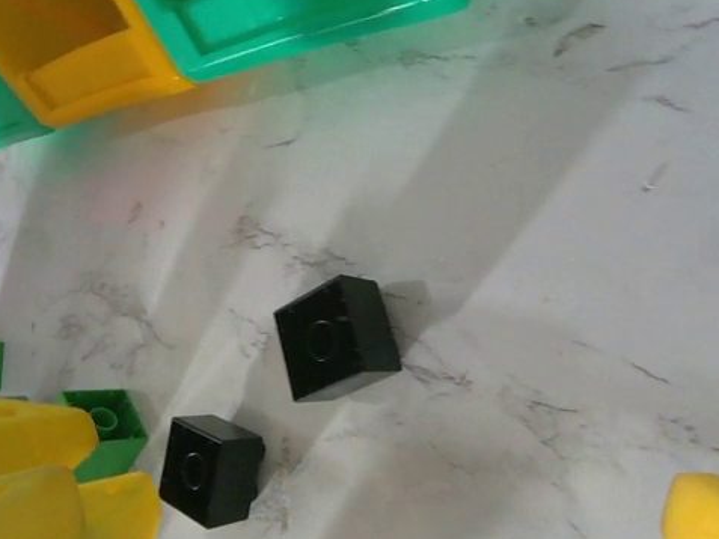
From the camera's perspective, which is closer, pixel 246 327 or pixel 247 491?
pixel 247 491

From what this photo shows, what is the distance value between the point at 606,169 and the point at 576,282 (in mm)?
32

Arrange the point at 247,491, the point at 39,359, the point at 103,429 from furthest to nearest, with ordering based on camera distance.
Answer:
1. the point at 39,359
2. the point at 103,429
3. the point at 247,491

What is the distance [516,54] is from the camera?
0.182 meters

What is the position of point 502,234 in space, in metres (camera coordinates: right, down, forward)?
(0.043, -0.011, 0.177)

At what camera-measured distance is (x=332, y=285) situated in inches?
7.27

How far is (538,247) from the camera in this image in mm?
170

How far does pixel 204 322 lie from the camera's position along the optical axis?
258mm

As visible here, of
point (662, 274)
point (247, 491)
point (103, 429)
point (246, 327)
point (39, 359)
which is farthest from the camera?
point (39, 359)

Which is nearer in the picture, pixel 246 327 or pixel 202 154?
pixel 246 327

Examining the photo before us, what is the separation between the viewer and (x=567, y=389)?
6.27 inches

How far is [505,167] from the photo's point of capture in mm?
179

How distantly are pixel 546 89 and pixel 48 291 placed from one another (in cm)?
30.5

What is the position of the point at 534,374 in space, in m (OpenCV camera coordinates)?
(0.049, 0.029, 0.166)

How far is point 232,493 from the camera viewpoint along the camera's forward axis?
213 mm

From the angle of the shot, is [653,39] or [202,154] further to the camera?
[202,154]

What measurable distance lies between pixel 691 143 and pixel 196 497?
0.193 meters

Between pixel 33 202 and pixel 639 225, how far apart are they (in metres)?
0.362

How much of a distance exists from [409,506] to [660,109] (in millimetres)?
136

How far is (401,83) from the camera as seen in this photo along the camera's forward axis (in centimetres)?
20.8

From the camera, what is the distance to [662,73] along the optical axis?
0.155 meters

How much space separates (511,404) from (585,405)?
2.1 cm

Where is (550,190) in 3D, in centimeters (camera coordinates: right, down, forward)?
(5.5, -2.3, 17.0)
